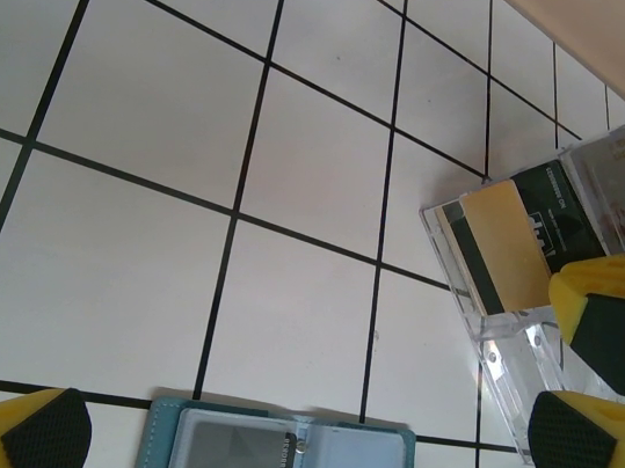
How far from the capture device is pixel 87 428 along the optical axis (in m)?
0.093

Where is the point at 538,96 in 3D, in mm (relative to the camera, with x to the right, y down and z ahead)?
(216, -131, 442)

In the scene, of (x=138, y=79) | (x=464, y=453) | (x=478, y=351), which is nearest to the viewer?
(x=138, y=79)

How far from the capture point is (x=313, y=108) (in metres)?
0.289

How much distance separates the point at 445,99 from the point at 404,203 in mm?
107

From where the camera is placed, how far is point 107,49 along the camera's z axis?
225 millimetres

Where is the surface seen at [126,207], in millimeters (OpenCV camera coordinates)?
(-87, -12, 214)

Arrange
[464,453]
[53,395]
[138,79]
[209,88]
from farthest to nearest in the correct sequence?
[464,453] → [209,88] → [138,79] → [53,395]

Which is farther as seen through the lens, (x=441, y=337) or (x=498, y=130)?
(x=498, y=130)

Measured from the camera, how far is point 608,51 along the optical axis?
0.528 metres

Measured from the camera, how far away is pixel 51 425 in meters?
0.080

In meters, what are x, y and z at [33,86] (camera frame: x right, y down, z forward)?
(-0.125, -0.066, 0.203)

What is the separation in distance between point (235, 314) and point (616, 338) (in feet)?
0.632

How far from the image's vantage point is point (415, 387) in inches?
11.23

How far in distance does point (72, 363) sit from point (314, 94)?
0.666 ft

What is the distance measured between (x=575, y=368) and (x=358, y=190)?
0.822 feet

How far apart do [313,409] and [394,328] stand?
75 mm

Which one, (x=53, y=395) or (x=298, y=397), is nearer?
(x=53, y=395)

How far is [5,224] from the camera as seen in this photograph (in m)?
0.186

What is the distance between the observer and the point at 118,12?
0.762 feet

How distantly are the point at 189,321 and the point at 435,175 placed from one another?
8.19 inches

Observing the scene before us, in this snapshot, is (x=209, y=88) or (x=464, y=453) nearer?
(x=209, y=88)

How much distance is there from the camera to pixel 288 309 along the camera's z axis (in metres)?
0.249
